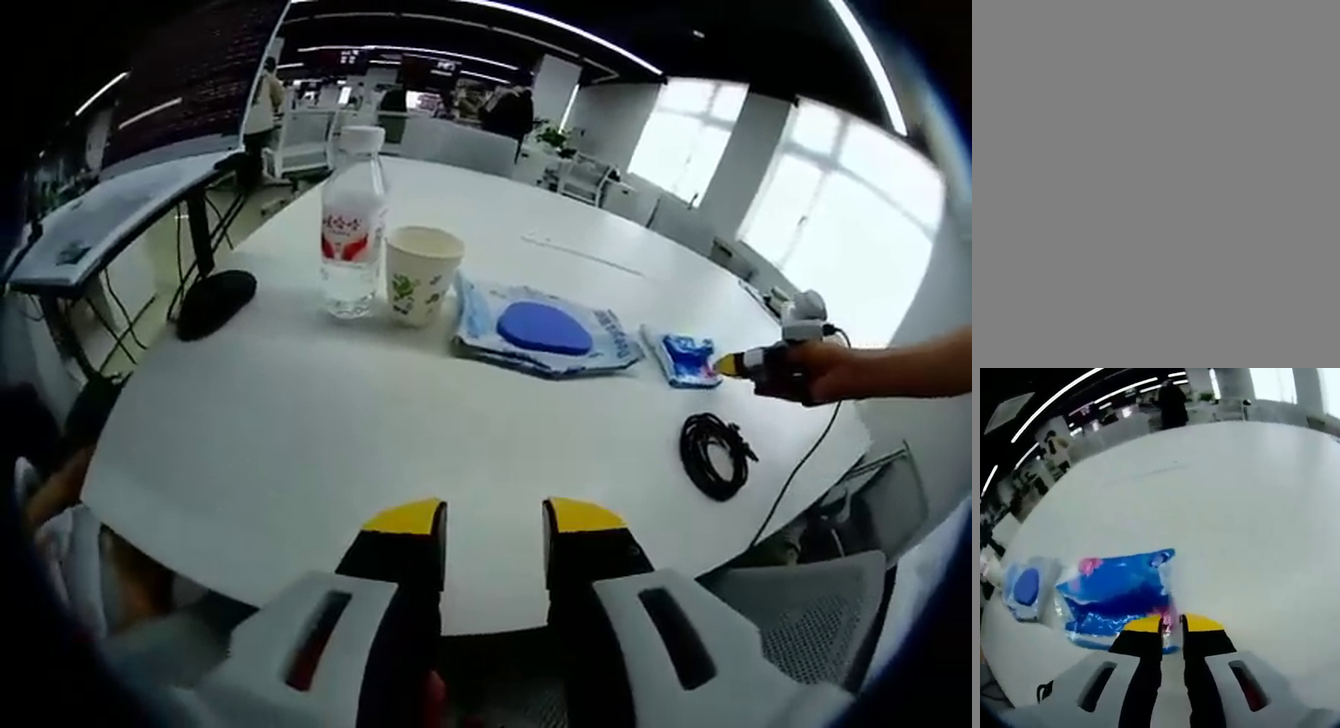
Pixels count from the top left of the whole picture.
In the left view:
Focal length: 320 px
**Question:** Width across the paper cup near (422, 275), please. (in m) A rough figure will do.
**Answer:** roughly 0.06 m

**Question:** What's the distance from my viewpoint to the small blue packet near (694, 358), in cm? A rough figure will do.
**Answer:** roughly 40 cm

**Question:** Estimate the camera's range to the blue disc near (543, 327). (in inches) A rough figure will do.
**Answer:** roughly 14 in

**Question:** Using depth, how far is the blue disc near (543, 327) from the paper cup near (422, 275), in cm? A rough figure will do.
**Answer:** roughly 15 cm

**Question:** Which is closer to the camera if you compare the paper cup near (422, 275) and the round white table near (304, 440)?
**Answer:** the round white table

